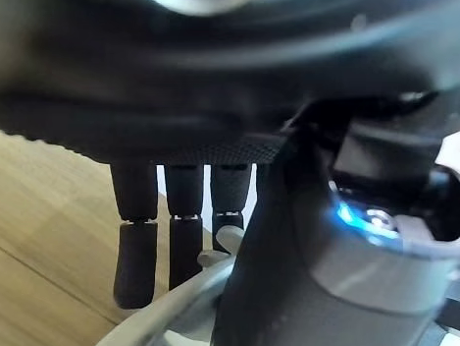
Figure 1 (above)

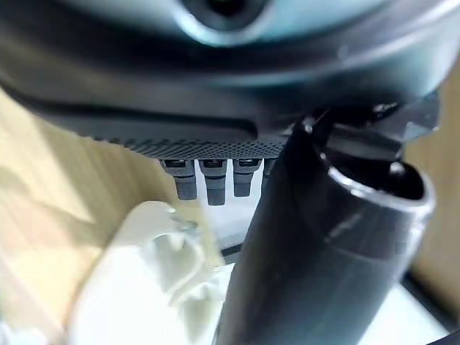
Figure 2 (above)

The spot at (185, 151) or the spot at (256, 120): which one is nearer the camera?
the spot at (256, 120)

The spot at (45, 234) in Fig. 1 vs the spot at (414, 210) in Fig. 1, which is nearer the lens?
the spot at (414, 210) in Fig. 1

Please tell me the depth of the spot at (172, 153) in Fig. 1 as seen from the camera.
around 7.8 cm

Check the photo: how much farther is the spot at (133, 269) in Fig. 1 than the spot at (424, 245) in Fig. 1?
around 8.3 cm

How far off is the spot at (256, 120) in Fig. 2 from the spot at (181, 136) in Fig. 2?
around 2.5 cm

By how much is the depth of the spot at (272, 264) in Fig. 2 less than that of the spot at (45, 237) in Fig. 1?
14.1 cm

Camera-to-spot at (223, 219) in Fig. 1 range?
around 14.5 cm

